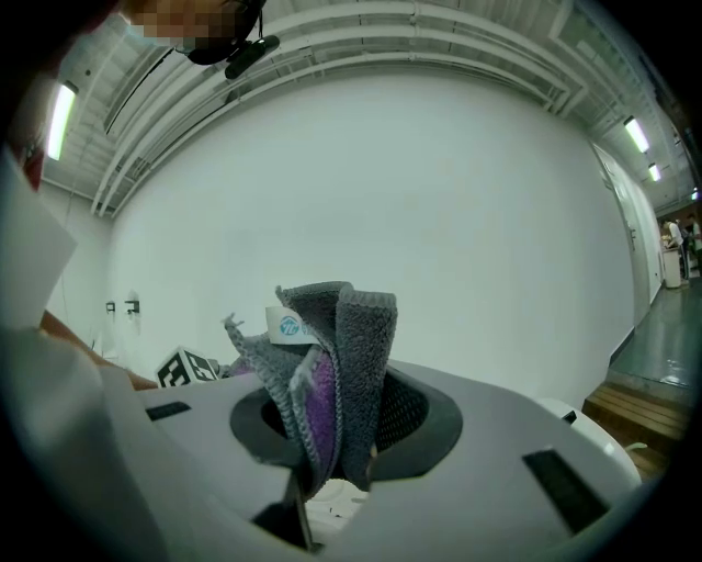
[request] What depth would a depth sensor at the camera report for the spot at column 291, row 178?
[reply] 25.2in
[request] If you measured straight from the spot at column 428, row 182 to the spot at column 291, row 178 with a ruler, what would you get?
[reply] 22.7in
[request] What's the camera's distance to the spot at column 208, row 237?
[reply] 26.1in
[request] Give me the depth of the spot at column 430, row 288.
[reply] 20.5in
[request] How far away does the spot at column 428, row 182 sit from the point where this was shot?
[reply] 22.2in
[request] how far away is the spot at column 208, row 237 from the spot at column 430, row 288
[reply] 40.0in
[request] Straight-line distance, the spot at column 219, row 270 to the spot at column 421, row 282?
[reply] 32.9in
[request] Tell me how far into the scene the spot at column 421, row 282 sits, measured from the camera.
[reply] 20.8in
